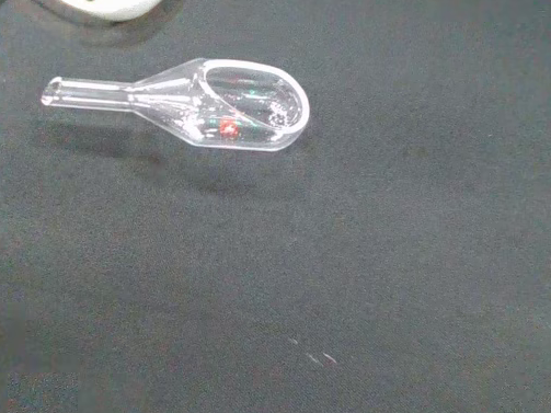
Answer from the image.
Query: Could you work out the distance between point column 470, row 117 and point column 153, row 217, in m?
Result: 0.153m
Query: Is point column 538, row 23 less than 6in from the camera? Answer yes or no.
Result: No
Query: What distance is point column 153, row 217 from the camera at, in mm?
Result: 268mm
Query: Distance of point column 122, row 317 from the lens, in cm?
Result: 24.7cm
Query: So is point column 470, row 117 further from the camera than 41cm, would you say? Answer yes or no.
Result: No
